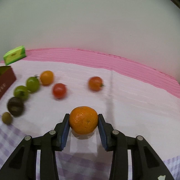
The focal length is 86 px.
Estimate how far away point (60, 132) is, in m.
0.08
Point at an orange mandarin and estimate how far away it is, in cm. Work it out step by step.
Position in the image: (83, 120)
Endpoints: (68, 120), (98, 120)
Apparent size = 98 - 68 = 30 px
Actual size: about 3.7 cm
Distance = focal length * actual size / apparent size = 86 * 3.7 / 30 = 10.6 cm
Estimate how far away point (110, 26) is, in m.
0.27
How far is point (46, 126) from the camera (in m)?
0.13
